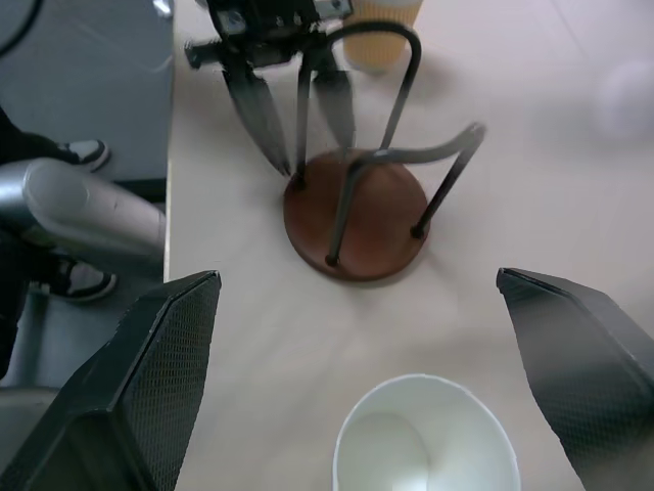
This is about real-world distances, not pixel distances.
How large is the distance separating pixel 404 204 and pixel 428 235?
0.03 meters

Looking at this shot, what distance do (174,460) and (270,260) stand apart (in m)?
0.20

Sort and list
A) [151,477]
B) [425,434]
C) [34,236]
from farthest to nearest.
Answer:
[34,236] → [425,434] → [151,477]

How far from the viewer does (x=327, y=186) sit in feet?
0.96

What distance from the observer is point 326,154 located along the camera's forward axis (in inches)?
12.03

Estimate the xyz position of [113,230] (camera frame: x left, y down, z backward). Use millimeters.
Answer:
(220, -16, -420)

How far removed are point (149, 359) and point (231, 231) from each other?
21.9 centimetres

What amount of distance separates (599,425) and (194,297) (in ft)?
0.26

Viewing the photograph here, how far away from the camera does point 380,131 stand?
32.4cm

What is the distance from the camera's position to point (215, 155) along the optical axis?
303mm

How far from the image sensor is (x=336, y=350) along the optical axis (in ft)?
0.82

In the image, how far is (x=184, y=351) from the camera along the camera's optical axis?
0.08 meters

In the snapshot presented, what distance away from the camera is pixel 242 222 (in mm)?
281

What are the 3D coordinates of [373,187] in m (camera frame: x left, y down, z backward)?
(-0.037, -0.043, -0.295)

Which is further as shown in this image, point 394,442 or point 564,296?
point 394,442

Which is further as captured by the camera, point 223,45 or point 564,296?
point 223,45

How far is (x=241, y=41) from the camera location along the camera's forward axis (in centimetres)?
21.8

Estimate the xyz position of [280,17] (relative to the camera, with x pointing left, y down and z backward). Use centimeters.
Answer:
(2.2, -11.9, -20.8)

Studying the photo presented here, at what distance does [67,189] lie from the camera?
0.37 m

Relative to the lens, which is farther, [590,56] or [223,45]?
[590,56]

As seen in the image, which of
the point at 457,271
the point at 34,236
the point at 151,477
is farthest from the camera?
the point at 34,236

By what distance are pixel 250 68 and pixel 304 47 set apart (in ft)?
0.11

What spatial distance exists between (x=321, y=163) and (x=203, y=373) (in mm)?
234
